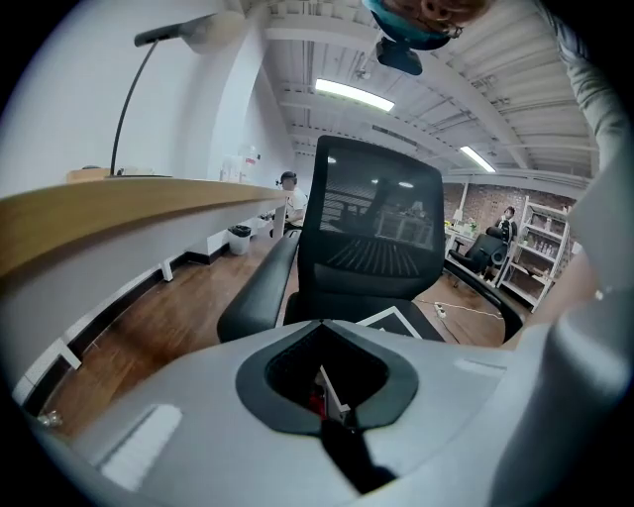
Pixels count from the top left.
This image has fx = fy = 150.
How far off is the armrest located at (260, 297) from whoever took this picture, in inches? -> 5.5 inches
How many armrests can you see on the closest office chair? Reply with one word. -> Two
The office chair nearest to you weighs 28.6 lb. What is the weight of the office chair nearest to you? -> 28.6 lb
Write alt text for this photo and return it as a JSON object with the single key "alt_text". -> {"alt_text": "Fisheye view of an office with a mesh-backed chair beside a long wooden desk, with people and a white shelving unit in the background."}
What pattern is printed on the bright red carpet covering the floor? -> There's no red carpet; the floor is brown wood.
